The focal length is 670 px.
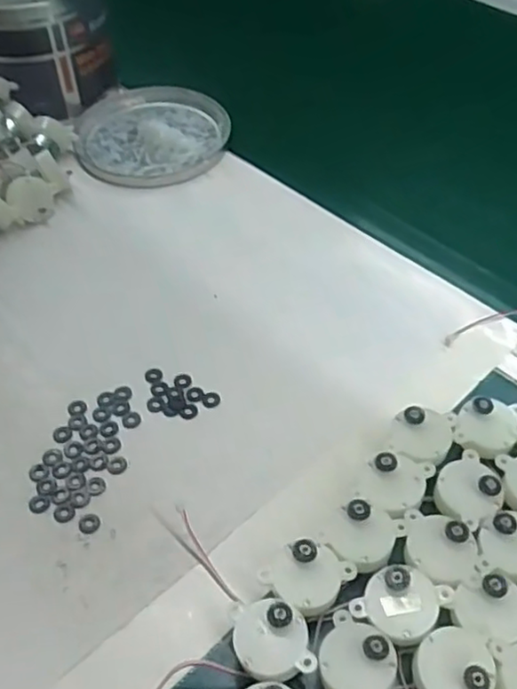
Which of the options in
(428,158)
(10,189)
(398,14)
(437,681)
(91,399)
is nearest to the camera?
(437,681)

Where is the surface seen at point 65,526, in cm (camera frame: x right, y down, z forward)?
(-10.0, 9.4, 34.3)

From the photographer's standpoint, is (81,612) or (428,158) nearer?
(81,612)

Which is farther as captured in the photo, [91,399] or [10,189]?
[10,189]

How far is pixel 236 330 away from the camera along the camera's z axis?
43.4 centimetres

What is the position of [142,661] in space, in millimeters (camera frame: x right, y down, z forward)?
(-52, 142, 297)

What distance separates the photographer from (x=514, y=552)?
1.013 ft

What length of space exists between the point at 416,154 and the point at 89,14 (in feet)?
2.26

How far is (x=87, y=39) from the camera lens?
1.781 ft

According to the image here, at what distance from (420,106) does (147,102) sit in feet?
2.11

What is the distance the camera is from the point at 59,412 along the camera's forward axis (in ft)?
1.27

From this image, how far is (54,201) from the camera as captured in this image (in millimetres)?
506

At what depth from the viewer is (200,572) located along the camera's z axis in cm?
32.9

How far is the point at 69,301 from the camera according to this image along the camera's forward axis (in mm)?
449

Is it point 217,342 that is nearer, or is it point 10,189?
point 217,342

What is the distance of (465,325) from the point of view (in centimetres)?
43.3

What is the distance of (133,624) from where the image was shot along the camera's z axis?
0.31m

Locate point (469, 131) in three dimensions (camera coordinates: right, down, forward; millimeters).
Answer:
(313, -316, 1000)

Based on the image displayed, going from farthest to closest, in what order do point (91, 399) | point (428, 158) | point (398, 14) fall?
point (428, 158) > point (398, 14) > point (91, 399)

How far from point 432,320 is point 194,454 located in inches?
7.02

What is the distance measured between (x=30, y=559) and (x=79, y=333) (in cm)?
14.8

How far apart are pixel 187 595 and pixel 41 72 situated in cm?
43.1
